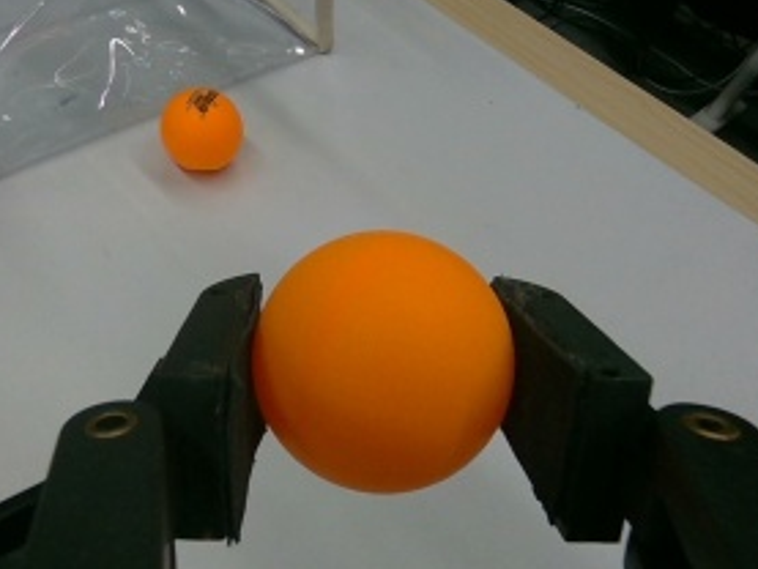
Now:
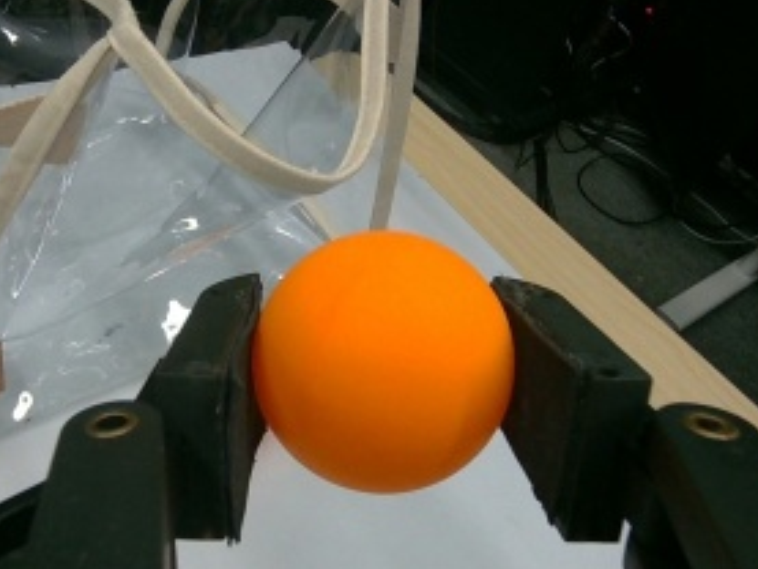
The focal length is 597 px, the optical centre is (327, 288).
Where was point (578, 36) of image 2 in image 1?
out of view
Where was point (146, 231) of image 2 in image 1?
[90, 18]
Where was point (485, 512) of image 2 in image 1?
[466, 222]
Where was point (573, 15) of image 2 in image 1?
out of view
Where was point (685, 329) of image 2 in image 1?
hidden
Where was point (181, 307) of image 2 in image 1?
[137, 77]
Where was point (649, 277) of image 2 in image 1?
hidden
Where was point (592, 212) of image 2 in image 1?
hidden
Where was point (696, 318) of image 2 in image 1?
hidden
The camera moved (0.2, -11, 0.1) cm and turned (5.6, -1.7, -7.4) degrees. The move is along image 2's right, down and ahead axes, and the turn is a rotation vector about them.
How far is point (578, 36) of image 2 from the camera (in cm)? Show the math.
Same point in image 1: out of view, so can't triangulate
Estimated depth ≈ 158.0 cm
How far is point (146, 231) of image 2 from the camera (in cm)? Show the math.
Same point in image 1: (90, 18)
Lens distortion: small
Corrected for the turn = (90, 18) rotated by (-5.6, 1.7, 7.4) degrees = (150, 62)
Shift in y = 62 - 231 = -169 px
Pixels from centre = 62 - 288 = -226 px
Depth = (focal length · move down - pixels from centre · move ahead) / shift = (597 · (-11) - (-226) · 0.1) / (-169) = (-6567 - (-22.6)) / (-169) = -6544.4 / (-169) = 38.7 cm
